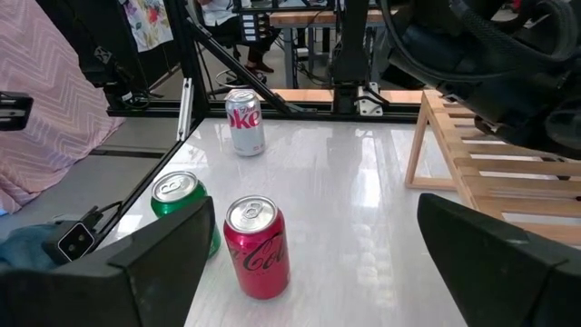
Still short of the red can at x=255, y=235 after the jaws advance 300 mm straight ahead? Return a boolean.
False
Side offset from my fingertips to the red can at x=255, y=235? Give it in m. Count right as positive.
-0.05
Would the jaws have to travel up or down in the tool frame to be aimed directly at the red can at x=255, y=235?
down
